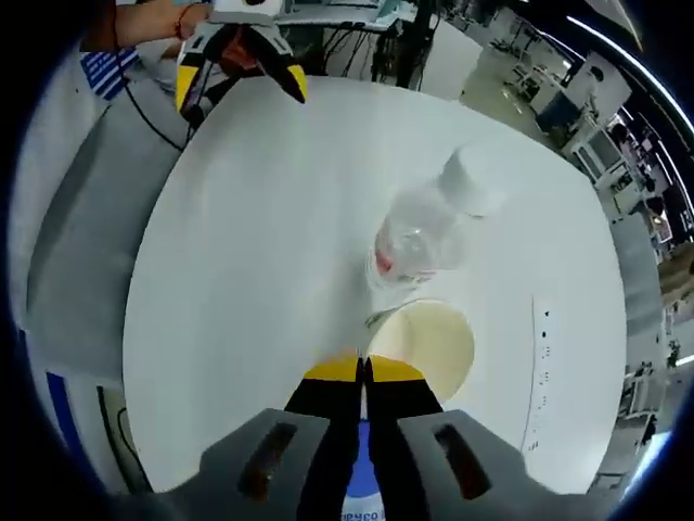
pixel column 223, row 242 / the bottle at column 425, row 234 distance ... 22.1 cm
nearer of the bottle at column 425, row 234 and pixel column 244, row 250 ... the bottle at column 425, row 234
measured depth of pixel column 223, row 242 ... 23.0 cm
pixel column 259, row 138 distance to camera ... 29.6 cm
